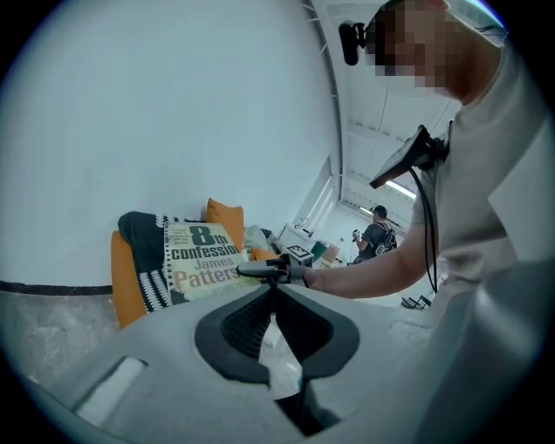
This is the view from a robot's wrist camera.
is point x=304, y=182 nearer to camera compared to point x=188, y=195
No.
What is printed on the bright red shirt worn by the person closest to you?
The shirt on the closest person isn't red; it's a pale, whitish colour.
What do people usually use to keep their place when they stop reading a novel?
A bookmark
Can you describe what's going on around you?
I'm looking past a dark gripper in a room with pale walls, where someone close by on the right is reaching an arm across the view. Near the middle there is a large-lettered book propped against orange and black-and-white fabric items. Another person stands further back, near some boxes and clutter.
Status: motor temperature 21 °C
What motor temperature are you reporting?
My motor temperature is 21 °C.
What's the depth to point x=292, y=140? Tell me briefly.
Somewhere near 123.0 centimeters.
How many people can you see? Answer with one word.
Two
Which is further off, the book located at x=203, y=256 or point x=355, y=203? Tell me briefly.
Point x=355, y=203.
